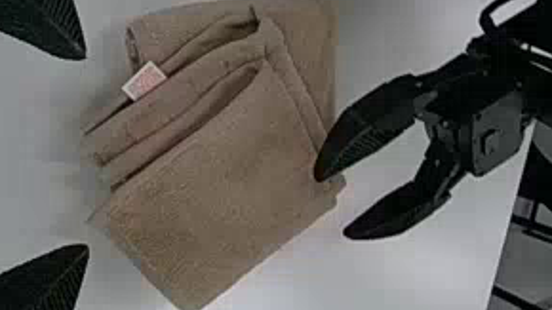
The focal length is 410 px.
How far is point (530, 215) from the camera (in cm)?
260.6
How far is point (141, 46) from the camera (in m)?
0.28
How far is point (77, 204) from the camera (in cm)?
29.8
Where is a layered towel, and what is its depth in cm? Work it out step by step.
Pixel: (217, 160)
Endpoints: (204, 3), (222, 291)
Size in the image = √((222 - 204)² + (291 - 3)²) = 289 px
Actual size ≈ 22.3 cm
Distance = focal length · actual size / size in the image = 410 · 22.3 / 289 = 31.6 cm
